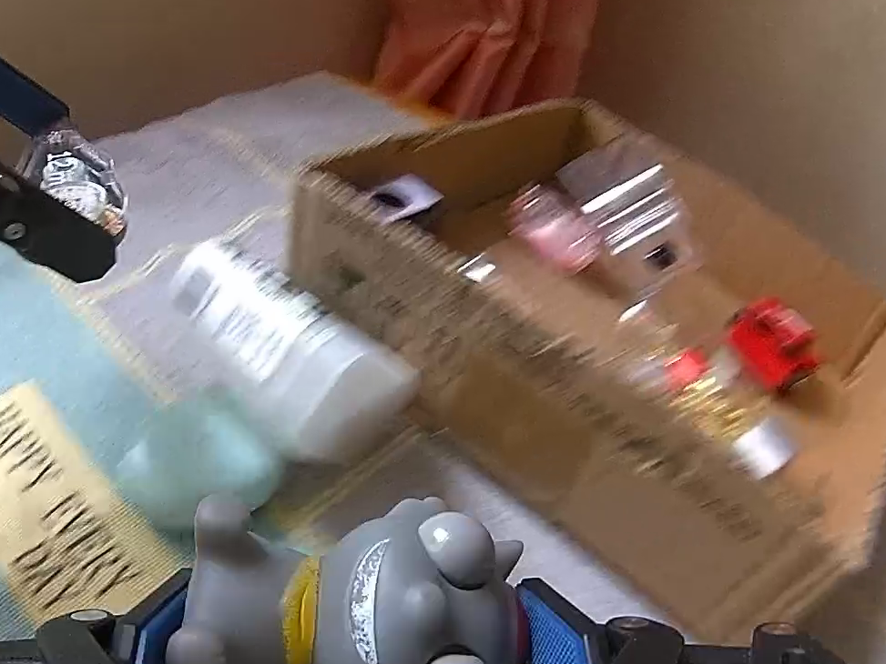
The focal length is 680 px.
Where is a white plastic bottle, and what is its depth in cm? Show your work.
Location: (286, 340)
Opposite edges: (241, 405), (316, 301)
Size in pixels = √((316 - 241)² + (405 - 301)²) = 128 px
Real size ≈ 4.4 cm
Distance = focal length × real size / size in pixels = 680 × 4.4 / 128 = 23.4 cm
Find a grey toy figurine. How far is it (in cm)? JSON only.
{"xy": [368, 623], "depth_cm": 10.0}
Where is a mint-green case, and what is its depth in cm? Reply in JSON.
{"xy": [195, 464], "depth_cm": 22.2}
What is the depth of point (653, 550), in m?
0.221
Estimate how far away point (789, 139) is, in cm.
70.2
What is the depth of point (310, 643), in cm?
10.7
